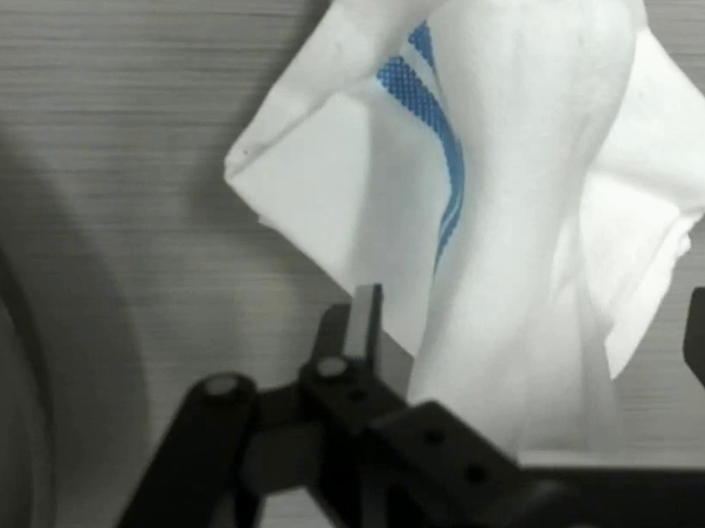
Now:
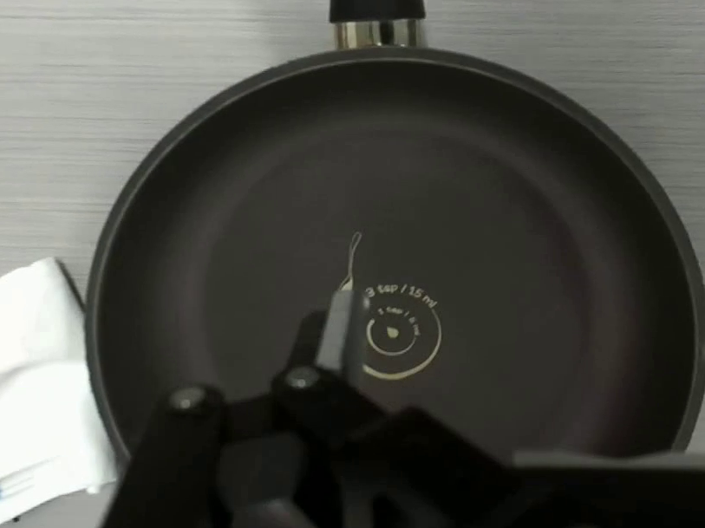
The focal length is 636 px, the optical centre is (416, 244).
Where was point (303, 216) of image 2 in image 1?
out of view
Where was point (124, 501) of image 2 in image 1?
on the gripper
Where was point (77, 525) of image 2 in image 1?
out of view
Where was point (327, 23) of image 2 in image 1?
out of view
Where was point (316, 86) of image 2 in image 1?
out of view
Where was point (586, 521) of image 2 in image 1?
on the gripper
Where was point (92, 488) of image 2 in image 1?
out of view
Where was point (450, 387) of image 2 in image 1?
out of view
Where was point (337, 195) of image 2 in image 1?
out of view
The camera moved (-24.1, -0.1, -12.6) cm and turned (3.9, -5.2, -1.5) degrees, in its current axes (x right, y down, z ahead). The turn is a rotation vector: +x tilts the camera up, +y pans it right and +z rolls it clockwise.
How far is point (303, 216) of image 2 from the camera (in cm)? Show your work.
Match in image 1: out of view, so can't triangulate
Depth ≈ 36.6 cm
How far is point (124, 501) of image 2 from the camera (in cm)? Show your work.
Match in image 1: it moves with the camera, so can't triangulate
Depth ≈ 8.5 cm
